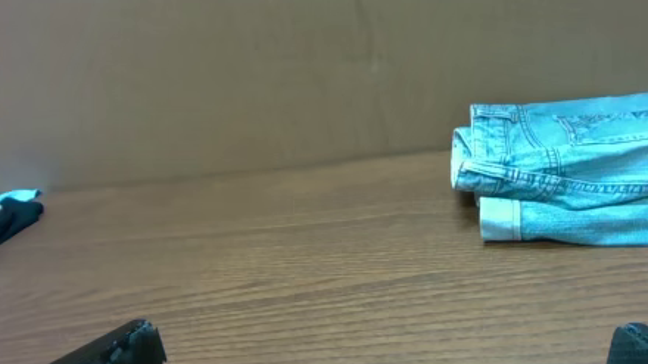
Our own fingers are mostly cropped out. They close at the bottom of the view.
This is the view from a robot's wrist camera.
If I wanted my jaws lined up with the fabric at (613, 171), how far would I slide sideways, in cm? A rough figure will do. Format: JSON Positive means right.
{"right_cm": 20}
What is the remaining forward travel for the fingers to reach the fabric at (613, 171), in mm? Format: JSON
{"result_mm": 319}
